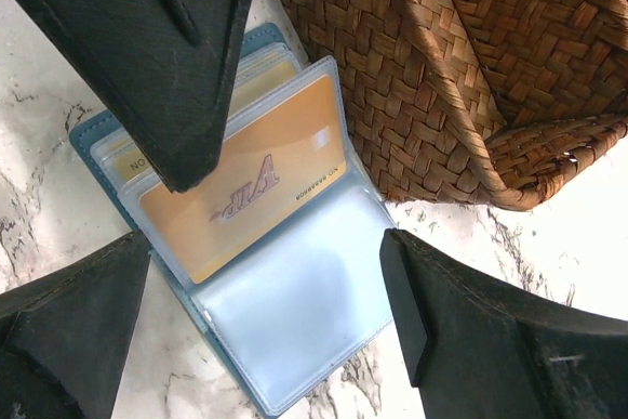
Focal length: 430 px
### How far ahead of your fingertips is the paler card at column 125, row 167, counting only the way the gripper faces (centimeters)? Use a full sentence.
Along the gripper's pointing direction, the paler card at column 125, row 167 lies ahead of the fingertips by 3.1 cm.

### Is it a move to the right to line the TCP up with the paler card at column 125, row 167? (yes/no)
No

